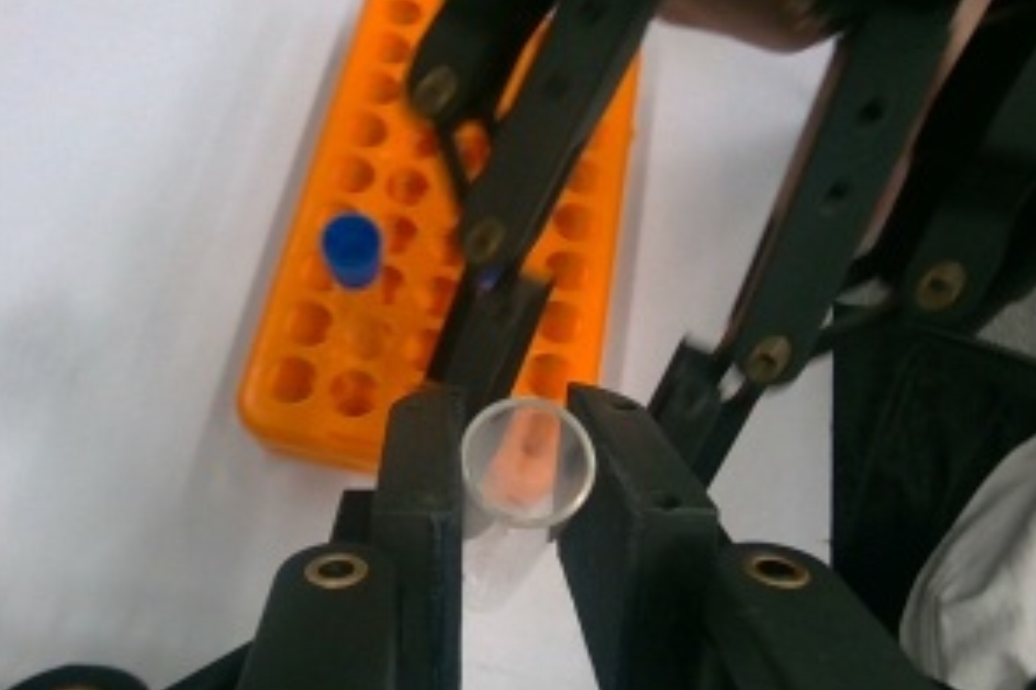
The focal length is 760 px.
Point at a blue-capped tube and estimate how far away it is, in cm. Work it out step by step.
Location: (348, 250)
Opposite edges: (350, 211), (350, 288)
Size in the image = 288 - 211 = 77 px
Physical size ~ 2.0 cm
Depth = focal length * physical size / size in the image = 760 * 2.0 / 77 = 19.7 cm
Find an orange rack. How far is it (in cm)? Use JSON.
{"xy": [400, 243], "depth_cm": 29.7}
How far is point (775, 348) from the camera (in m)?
0.112
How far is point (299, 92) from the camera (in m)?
0.371
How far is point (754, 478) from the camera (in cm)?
32.1
